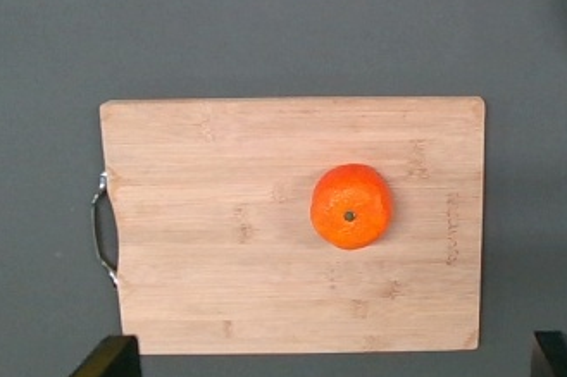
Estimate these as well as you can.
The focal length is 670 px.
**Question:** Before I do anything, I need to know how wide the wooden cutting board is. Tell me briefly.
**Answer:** About 324 mm across.

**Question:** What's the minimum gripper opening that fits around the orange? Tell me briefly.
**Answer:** 66 mm wide.

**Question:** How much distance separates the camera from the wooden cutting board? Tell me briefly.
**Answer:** Estimated at 606 mm.

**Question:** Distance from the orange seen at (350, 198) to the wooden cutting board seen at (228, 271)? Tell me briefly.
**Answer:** Just about 154 mm.

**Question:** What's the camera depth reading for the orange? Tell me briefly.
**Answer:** 534 mm, roughly.

